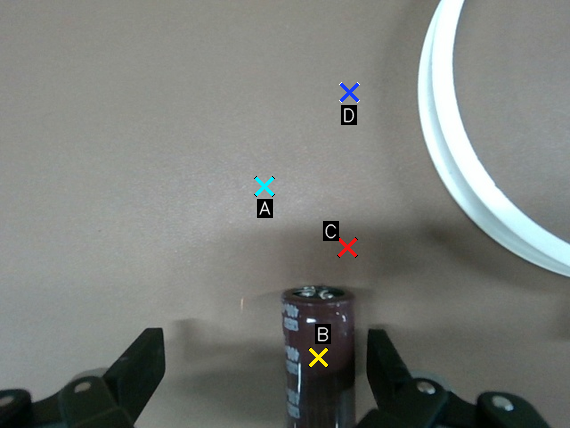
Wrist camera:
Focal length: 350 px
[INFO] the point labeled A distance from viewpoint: 16cm
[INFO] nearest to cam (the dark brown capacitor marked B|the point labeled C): the dark brown capacitor marked B
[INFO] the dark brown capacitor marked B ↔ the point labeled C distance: 5cm
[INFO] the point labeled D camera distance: 15cm
